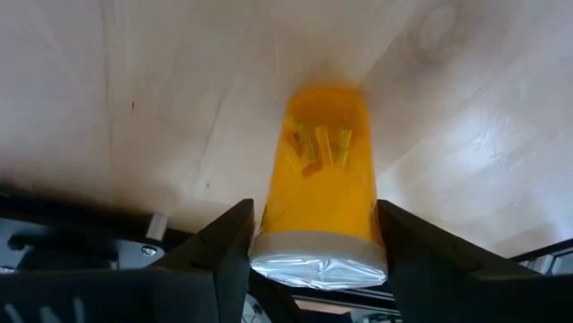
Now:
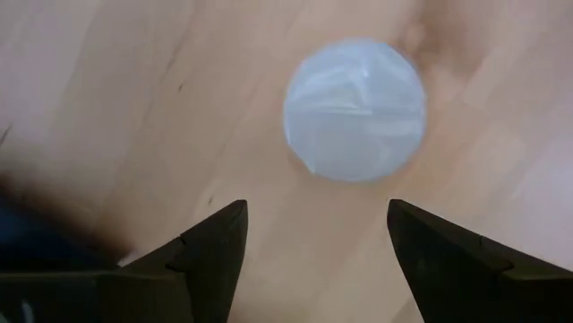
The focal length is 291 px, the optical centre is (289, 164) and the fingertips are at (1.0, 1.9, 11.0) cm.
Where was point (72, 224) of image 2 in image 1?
[94, 205]
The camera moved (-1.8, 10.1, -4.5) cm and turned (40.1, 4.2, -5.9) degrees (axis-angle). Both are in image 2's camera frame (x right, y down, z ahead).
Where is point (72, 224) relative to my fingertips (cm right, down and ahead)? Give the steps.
Same point in image 1: (94, 205)
Lens distortion: small
Without the rotation = (94, 205) rotated by (-40.1, -4.2, 5.9) degrees = (-59, 462)
Parallax in y = 462 - 224 = 238 px
Pixels from centre = 462 - 164 = 298 px
Depth = (focal length * move down - pixels from centre * move ahead) / parallax = (291 * 10.1 - 298 * (-4.5)) / 238 = (2939.1 - (-1341)) / 238 = 4280.1 / 238 = 18.0 cm
Right of the camera ≈ -13.6 cm
Down from the camera ≈ 3.8 cm
From the fingertips = (right, down, depth) - fingertips = (-13.6, 3.8, 18.0) - (1.0, 1.9, 11.0) = (-14.6, 1.9, 7.0) cm
Is that point where the fingertips would close? no
